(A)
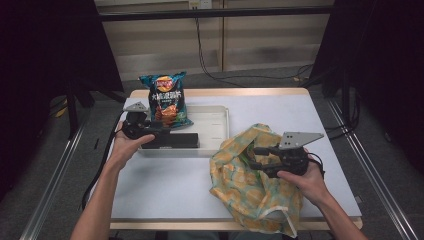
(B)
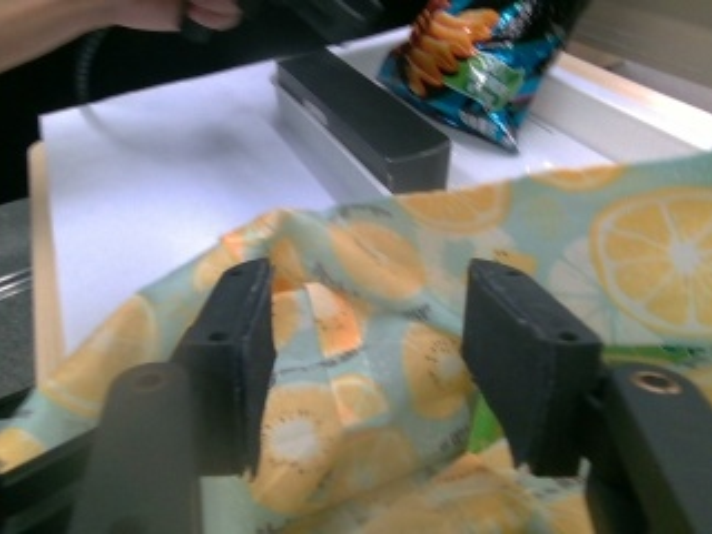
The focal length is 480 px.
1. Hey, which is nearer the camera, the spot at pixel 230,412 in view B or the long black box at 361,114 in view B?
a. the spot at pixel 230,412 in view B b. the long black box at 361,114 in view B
a.
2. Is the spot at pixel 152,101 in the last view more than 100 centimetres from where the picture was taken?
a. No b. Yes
a.
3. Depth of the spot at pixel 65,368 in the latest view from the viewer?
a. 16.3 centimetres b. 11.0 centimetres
a.
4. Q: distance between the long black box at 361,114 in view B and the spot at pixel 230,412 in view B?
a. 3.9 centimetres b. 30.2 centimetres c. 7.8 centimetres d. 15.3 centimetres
b.
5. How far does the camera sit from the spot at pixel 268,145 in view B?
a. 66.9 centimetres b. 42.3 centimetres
b.
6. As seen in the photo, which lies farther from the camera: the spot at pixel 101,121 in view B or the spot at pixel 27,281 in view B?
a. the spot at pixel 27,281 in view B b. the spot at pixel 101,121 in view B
a.
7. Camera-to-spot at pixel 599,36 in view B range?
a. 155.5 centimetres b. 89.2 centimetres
a.
